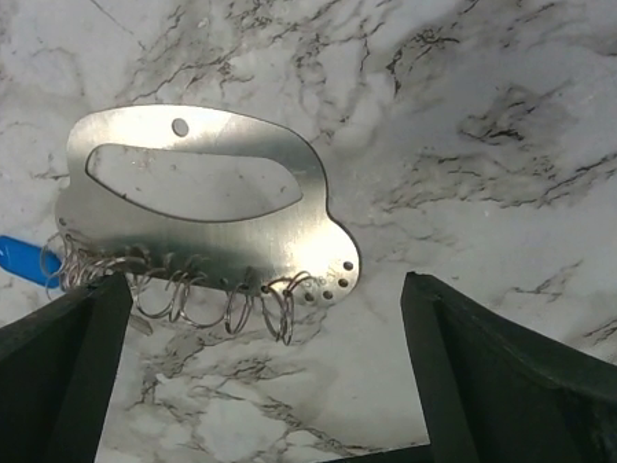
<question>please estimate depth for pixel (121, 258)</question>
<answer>Roughly 0.26 metres.</answer>
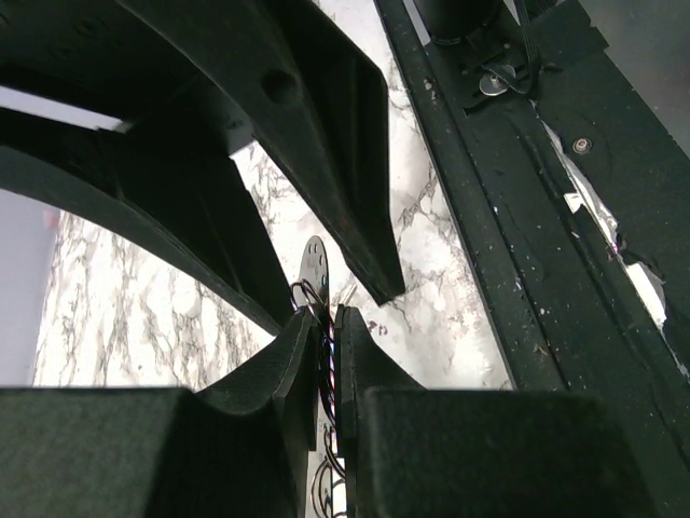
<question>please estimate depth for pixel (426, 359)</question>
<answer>Roughly 0.32 metres.</answer>
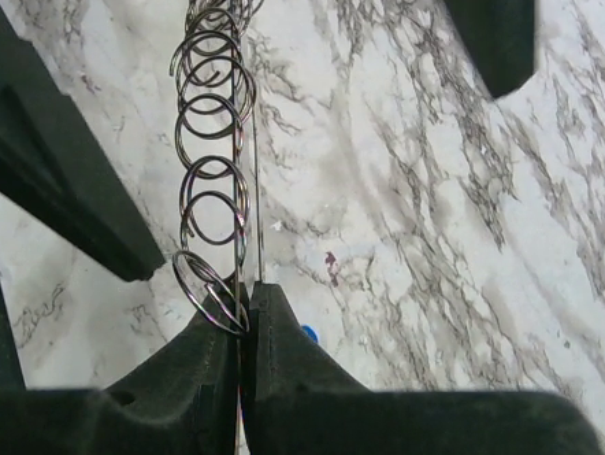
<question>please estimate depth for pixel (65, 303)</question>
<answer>Roughly 0.30 metres.</answer>
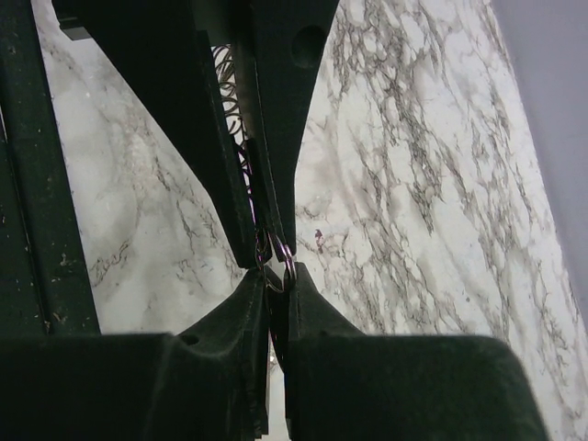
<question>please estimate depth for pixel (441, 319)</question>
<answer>Roughly 0.44 metres.</answer>
